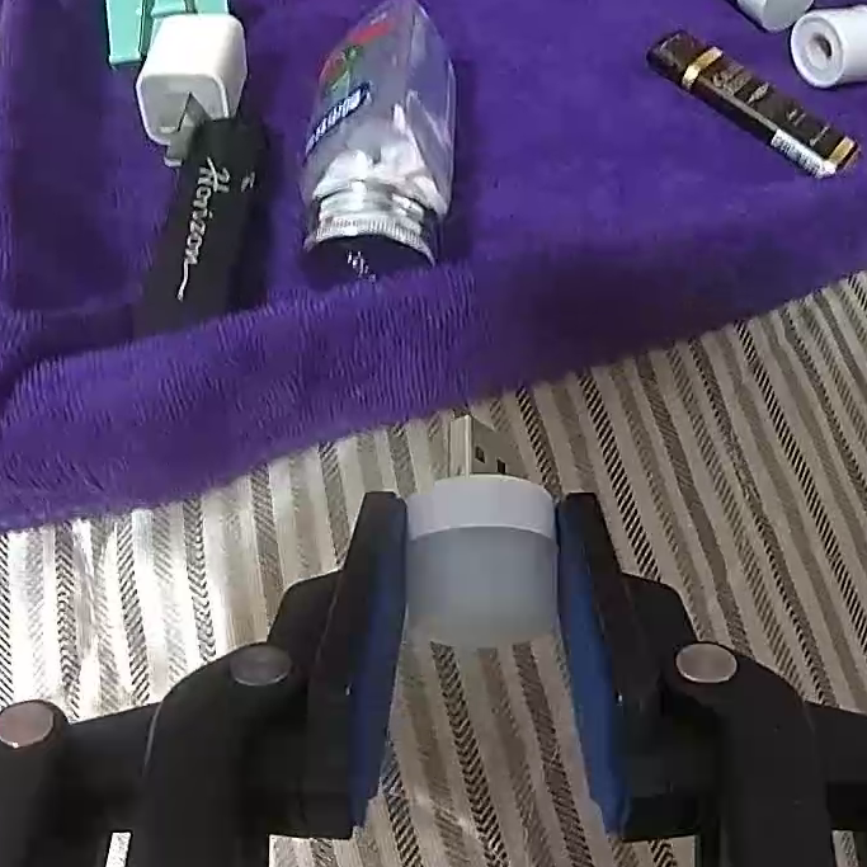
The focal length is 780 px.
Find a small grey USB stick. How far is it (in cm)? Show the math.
Location: (479, 580)
Edge pixels: (408, 531), (555, 531)
Span in the image = 555 - 408 = 147 px
Physical span ≈ 2.1 cm
Distance from the camera = focal length · physical span / span in the image = 780 · 2.1 / 147 = 11.1 cm
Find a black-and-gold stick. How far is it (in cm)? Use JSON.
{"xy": [749, 104], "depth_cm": 23.9}
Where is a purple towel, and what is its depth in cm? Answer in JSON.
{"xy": [552, 47], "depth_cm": 25.8}
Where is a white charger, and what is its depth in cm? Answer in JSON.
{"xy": [193, 72], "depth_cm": 19.2}
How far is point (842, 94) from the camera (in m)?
0.267
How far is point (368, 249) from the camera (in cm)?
16.6
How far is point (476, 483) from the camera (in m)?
0.113
